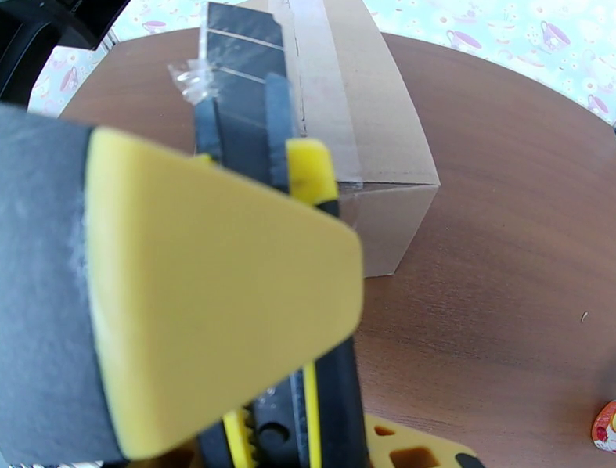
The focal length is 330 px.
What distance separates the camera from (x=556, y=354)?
0.251 metres

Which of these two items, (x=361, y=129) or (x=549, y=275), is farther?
(x=549, y=275)

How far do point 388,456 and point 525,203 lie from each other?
0.365 metres

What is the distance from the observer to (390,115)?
0.172 metres

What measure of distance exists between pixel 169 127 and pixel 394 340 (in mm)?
385

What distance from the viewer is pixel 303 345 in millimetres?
44

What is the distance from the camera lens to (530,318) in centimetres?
27.1

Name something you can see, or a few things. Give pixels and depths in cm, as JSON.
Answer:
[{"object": "black-and-yellow box cutter", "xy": [308, 174], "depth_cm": 5.9}]

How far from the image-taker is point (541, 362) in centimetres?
25.1

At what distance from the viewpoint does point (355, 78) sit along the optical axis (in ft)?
0.613

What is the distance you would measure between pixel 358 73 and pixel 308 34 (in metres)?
0.060

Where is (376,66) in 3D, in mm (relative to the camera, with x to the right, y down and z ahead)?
(46, -112, 194)

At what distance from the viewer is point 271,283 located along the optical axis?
0.130 feet

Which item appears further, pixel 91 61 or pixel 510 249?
pixel 91 61

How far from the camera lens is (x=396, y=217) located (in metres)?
0.186

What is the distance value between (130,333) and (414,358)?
11.29 inches

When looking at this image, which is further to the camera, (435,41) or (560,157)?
(435,41)

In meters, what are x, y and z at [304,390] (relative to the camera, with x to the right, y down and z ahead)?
(0.000, 0.030, 0.058)
